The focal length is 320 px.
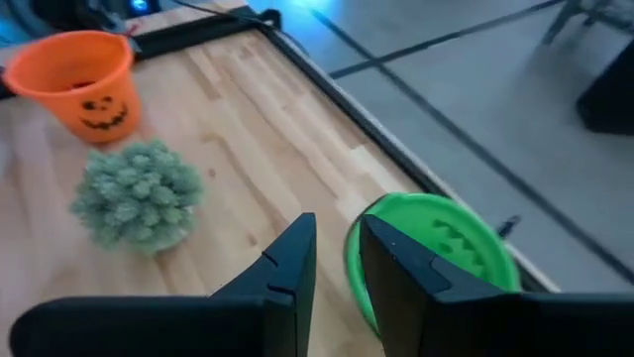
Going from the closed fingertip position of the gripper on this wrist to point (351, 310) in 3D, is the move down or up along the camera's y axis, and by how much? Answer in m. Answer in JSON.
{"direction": "down", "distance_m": 0.160}

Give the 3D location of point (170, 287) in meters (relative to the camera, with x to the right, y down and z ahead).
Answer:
(-0.202, 0.154, 0.449)

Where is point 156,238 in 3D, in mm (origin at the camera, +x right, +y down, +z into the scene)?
(-190, 73, 384)

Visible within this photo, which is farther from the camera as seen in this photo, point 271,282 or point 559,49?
point 559,49

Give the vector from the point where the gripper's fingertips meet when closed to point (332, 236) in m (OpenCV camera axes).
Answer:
(0.015, 0.074, 0.392)

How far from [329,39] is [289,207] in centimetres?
231.8

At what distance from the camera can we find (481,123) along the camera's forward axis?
193.1cm

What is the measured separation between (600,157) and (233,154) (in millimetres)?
2069

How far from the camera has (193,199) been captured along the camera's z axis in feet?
1.38

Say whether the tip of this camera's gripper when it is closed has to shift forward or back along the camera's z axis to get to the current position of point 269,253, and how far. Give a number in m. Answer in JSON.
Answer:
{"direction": "back", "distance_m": 0.033}

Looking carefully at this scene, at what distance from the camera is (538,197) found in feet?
5.20

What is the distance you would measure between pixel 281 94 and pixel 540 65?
2404 millimetres

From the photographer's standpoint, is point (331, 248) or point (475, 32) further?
point (475, 32)

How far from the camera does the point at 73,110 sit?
1.610 feet

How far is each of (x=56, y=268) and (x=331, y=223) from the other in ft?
1.34

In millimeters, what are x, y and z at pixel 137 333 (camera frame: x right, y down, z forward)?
(-20, 17, 36)

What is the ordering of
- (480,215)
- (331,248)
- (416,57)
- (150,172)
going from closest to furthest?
(150,172), (331,248), (480,215), (416,57)

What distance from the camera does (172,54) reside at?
834 mm

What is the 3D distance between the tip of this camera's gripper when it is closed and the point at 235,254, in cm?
40.5

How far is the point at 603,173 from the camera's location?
5.528 feet

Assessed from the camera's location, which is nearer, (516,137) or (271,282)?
(271,282)

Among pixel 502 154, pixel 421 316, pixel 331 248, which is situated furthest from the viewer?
pixel 502 154

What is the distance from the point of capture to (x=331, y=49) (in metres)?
2.46

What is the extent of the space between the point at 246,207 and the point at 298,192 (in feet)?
0.30

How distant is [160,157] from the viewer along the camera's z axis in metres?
0.45

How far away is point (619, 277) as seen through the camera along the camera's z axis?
4.352ft

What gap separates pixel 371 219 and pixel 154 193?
0.36 meters
